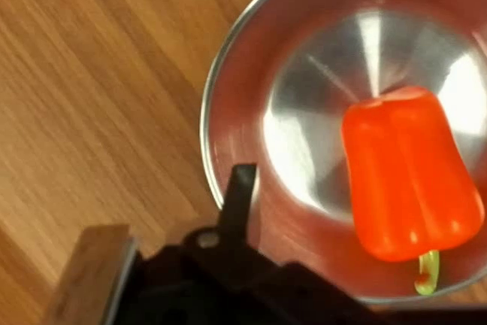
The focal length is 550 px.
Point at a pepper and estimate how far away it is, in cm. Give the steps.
Position in the image: (411, 183)
Endpoints: (369, 100), (435, 254)
Size in the image = √((435 − 369)² + (254 − 100)²) = 168 px
Real size ≈ 5.9 cm
Distance from the camera = focal length × real size / size in the image = 550 × 5.9 / 168 = 19.3 cm
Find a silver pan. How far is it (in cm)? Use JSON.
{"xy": [321, 78], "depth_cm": 22.1}
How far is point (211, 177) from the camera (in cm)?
21.2
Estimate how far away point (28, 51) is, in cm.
22.6
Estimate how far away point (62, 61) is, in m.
0.227
